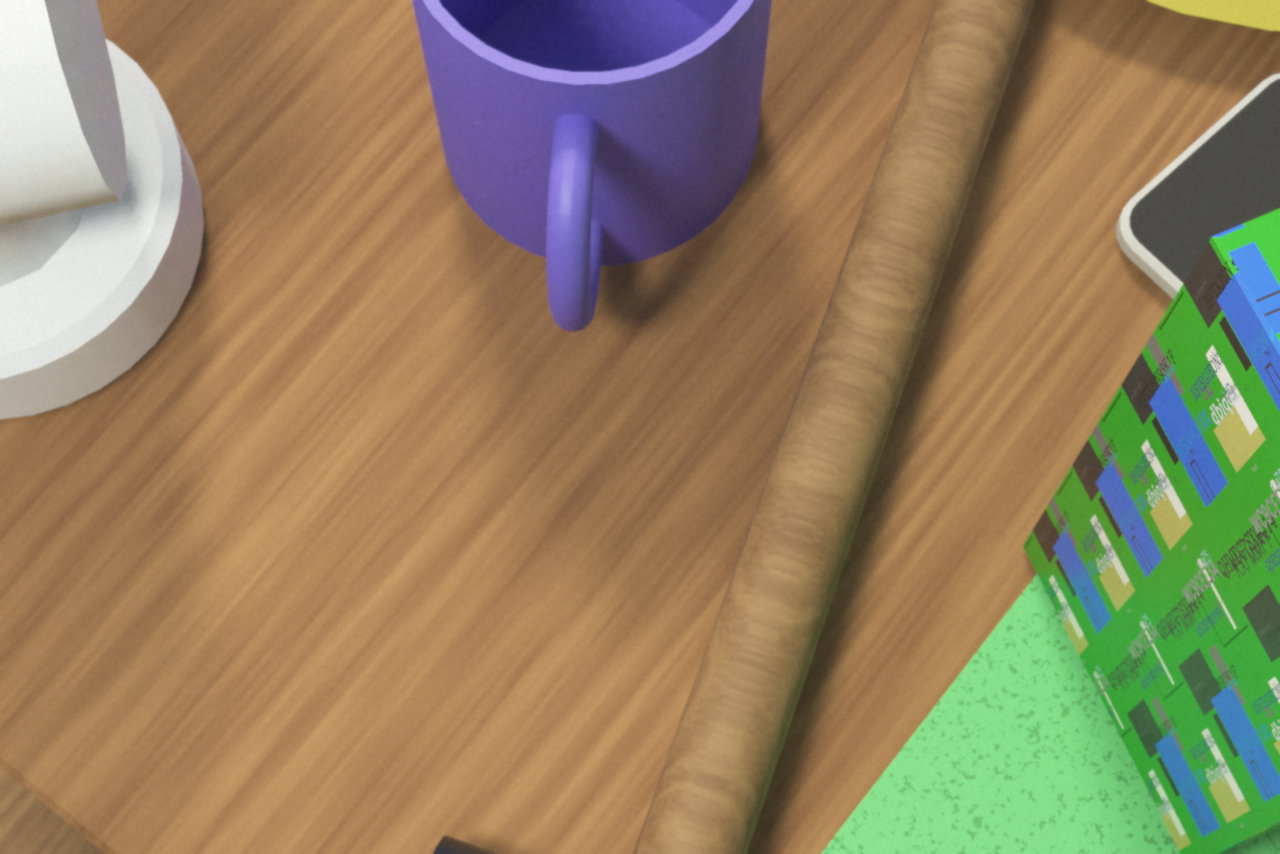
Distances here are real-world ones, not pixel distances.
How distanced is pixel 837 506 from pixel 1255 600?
13.4 centimetres

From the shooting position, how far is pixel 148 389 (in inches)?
21.58

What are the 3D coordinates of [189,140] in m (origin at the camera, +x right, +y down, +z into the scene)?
(-0.122, -0.077, 0.571)

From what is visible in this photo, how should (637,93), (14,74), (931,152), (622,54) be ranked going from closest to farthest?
(14,74)
(637,93)
(931,152)
(622,54)

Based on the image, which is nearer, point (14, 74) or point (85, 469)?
point (14, 74)

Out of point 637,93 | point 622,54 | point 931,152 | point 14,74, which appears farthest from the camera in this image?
point 622,54

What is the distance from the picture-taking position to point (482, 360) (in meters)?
0.55

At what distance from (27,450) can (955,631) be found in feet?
0.79

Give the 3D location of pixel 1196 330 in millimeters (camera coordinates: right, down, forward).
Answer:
(98, -17, 373)

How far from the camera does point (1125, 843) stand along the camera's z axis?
0.51m

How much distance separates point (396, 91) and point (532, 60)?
3.8 centimetres

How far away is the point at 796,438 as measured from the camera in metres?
0.52

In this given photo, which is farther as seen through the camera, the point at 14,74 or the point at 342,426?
the point at 342,426

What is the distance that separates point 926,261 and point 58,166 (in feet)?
0.70

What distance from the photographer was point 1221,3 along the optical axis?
1.857 feet

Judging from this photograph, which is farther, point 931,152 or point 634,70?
point 931,152

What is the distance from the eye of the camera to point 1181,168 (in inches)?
21.93

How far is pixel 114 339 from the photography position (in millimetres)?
528

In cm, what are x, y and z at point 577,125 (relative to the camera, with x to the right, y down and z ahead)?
(-1.4, -6.8, 47.5)

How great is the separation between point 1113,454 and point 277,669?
213 millimetres

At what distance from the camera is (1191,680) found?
450mm

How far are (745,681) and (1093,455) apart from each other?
0.327 feet

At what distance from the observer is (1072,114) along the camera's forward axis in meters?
0.57
